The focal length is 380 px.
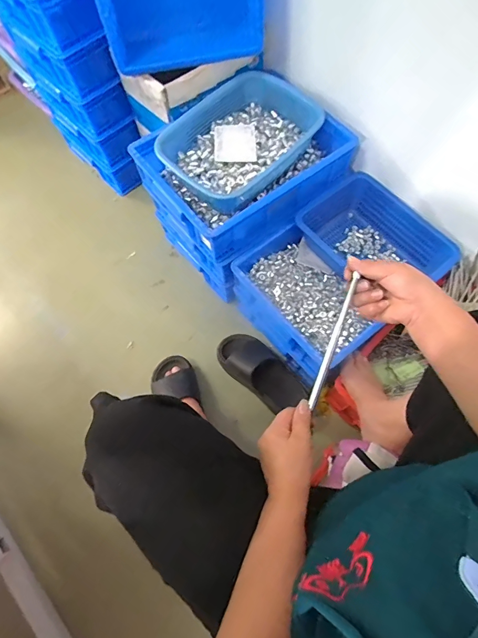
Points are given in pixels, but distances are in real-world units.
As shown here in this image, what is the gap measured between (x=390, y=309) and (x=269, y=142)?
557 mm

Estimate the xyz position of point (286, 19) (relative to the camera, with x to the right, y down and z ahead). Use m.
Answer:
(0.103, -0.658, 0.833)

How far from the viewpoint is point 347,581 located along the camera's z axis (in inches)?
9.13

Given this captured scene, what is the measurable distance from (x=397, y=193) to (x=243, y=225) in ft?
1.312

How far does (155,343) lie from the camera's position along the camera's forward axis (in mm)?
962

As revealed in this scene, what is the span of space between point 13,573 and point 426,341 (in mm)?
771

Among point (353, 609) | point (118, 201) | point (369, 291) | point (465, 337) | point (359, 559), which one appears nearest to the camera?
point (353, 609)

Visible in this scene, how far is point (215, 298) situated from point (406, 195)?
52.4 cm

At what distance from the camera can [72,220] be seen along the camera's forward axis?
120.6 cm

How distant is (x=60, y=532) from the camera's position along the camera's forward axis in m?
0.795

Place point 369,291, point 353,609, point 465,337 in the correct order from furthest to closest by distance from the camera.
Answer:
point 369,291 → point 465,337 → point 353,609

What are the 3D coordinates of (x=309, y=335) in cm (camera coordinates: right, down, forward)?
(14.8, 3.5, 80.3)

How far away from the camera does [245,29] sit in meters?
0.817

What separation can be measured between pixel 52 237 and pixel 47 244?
31 mm

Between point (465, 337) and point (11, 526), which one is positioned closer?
point (465, 337)

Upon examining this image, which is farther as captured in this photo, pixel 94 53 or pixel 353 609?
pixel 94 53

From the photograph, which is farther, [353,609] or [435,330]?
[435,330]

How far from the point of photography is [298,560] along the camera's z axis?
40.0cm

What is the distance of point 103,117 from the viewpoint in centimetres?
96.4

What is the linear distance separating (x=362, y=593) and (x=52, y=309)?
1.044m

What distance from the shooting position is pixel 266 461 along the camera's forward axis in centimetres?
47.0

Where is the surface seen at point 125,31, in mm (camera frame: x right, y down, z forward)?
(-240, -608, 805)

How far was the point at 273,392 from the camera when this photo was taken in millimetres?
833
